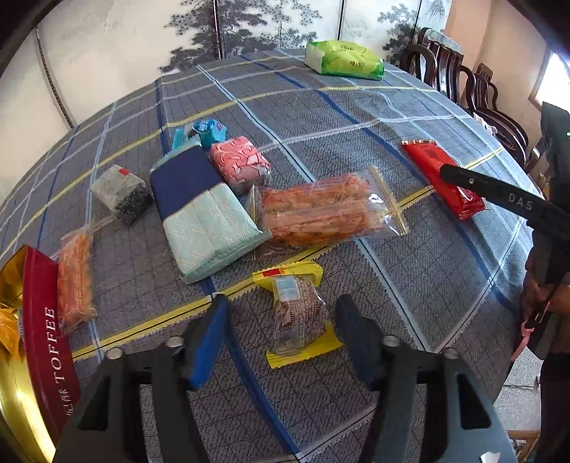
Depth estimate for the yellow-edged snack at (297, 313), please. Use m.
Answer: Roughly 0.102 metres.
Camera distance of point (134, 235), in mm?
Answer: About 146 millimetres.
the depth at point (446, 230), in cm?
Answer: Estimated at 15.5 centimetres.
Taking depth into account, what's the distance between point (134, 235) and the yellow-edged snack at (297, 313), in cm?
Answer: Approximately 14.0 centimetres.
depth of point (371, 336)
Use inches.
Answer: The camera is 3.1 inches from point (371, 336).
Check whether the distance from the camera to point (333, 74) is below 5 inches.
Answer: No
